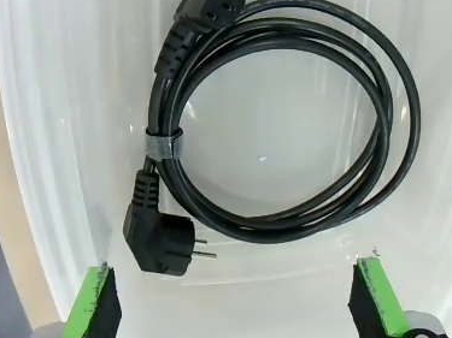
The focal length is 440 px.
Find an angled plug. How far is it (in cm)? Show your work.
Location: (156, 239)
Edges: (126, 217), (194, 230)
Size in pixels = √((194 - 126)² + (230 - 217)²) = 69 px
Real size ≈ 4.0 cm
Distance = focal length · real size / size in pixels = 440 · 4.0 / 69 = 25.5 cm
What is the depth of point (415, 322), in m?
0.10
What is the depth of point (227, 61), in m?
0.22
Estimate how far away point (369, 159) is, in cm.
26.5
